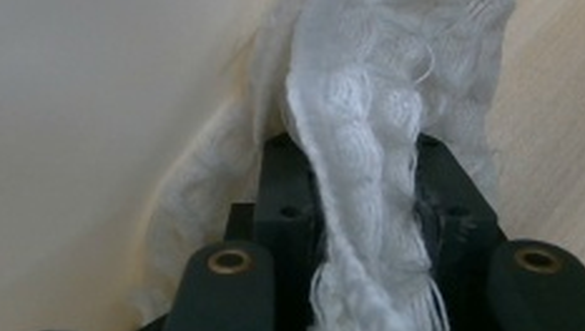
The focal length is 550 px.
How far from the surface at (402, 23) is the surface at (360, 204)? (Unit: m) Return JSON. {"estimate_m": 0.035}
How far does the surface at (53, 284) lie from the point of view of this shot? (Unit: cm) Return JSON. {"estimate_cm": 15.6}
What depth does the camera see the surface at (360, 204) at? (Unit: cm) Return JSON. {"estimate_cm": 8.3}
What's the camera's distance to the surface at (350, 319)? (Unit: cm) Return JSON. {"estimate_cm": 7.5}
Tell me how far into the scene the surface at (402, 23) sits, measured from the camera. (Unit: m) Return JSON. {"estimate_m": 0.096}
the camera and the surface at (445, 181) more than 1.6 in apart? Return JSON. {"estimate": true}
